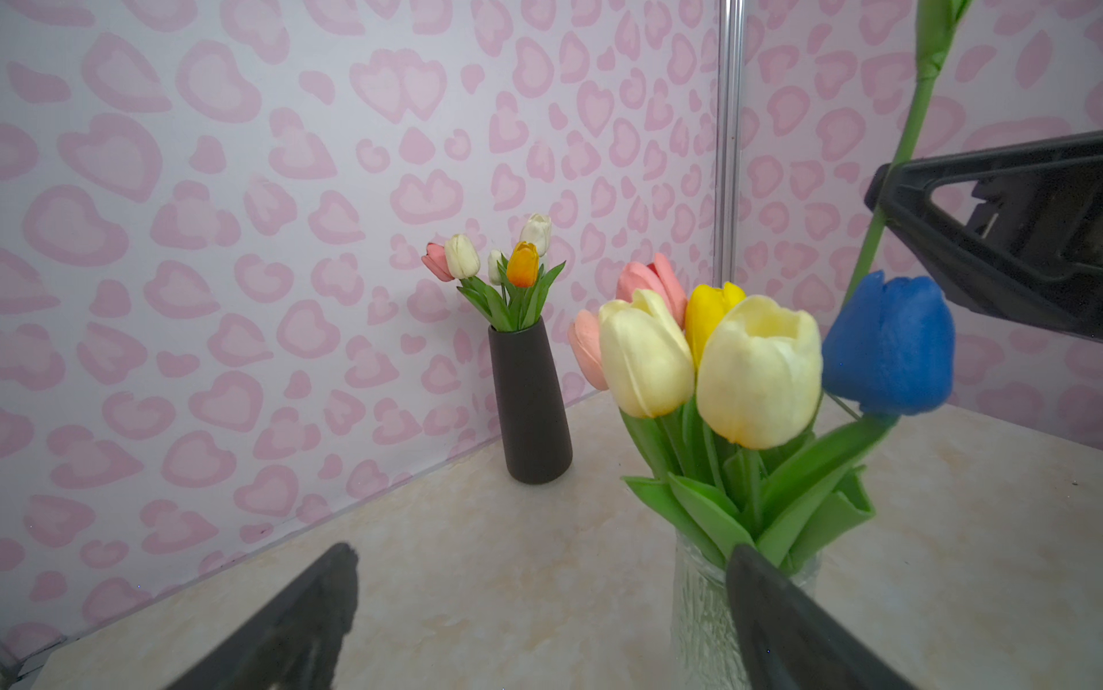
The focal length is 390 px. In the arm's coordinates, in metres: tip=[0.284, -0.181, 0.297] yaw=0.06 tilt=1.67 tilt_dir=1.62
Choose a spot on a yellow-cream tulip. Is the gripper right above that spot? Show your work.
Yellow-cream tulip: pixel (645, 351)
Going straight down, the gripper lands: below the image
Gap right in the image ≈ 0.042 m
Gap up in the image ≈ 0.052 m
Image right, in the arm's axes = (cos(yaw), sin(yaw)) = (cos(0.06), sin(0.06)) = (0.998, 0.060)
Image up, in the arm's axes = (-sin(yaw), cos(yaw)) = (-0.060, 0.998)
Move = gap right × image right + gap up × image up = 0.042 × (0.998, 0.060) + 0.052 × (-0.060, 0.998) = (0.039, 0.054) m
Goal = tip + move = (0.284, -0.181) + (0.039, 0.054) = (0.323, -0.127) m
Length of the move = √(0.039² + 0.054²) = 0.067 m
Lined up (within 0.02 m)? 0.067 ≥ 0.02, so no
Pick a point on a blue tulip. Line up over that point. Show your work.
Blue tulip: pixel (890, 338)
Going straight down, the gripper lands: below the image
Gap right in the image ≈ 0.115 m
Gap up in the image ≈ 0.040 m
Image right, in the arm's axes = (cos(yaw), sin(yaw)) = (cos(0.06), sin(0.06)) = (0.998, 0.060)
Image up, in the arm's axes = (-sin(yaw), cos(yaw)) = (-0.060, 0.998)
Move = gap right × image right + gap up × image up = 0.115 × (0.998, 0.060) + 0.040 × (-0.060, 0.998) = (0.112, 0.047) m
Goal = tip + move = (0.284, -0.181) + (0.112, 0.047) = (0.396, -0.134) m
Length of the move = √(0.112² + 0.047²) = 0.121 m
Already lined up (within 0.02 m)? 0.121 ≥ 0.02, so no
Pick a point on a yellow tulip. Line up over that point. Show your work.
Yellow tulip: pixel (760, 375)
Going straight down, the gripper lands: below the image
Gap right in the image ≈ 0.067 m
Gap up in the image ≈ 0.026 m
Image right, in the arm's axes = (cos(yaw), sin(yaw)) = (cos(0.06), sin(0.06)) = (0.998, 0.060)
Image up, in the arm's axes = (-sin(yaw), cos(yaw)) = (-0.060, 0.998)
Move = gap right × image right + gap up × image up = 0.067 × (0.998, 0.060) + 0.026 × (-0.060, 0.998) = (0.065, 0.030) m
Goal = tip + move = (0.284, -0.181) + (0.065, 0.030) = (0.349, -0.151) m
Length of the move = √(0.065² + 0.030²) = 0.072 m
Already lined up (within 0.02 m)? 0.072 ≥ 0.02, so no
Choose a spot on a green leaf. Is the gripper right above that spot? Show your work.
Green leaf: pixel (652, 492)
Going straight down, the gripper lands: below the image
Gap right in the image ≈ 0.043 m
Gap up in the image ≈ 0.052 m
Image right, in the arm's axes = (cos(yaw), sin(yaw)) = (cos(0.06), sin(0.06)) = (0.998, 0.060)
Image up, in the arm's axes = (-sin(yaw), cos(yaw)) = (-0.060, 0.998)
Move = gap right × image right + gap up × image up = 0.043 × (0.998, 0.060) + 0.052 × (-0.060, 0.998) = (0.040, 0.054) m
Goal = tip + move = (0.284, -0.181) + (0.040, 0.054) = (0.324, -0.127) m
Length of the move = √(0.040² + 0.054²) = 0.067 m
Lined up (within 0.02 m)? 0.067 ≥ 0.02, so no
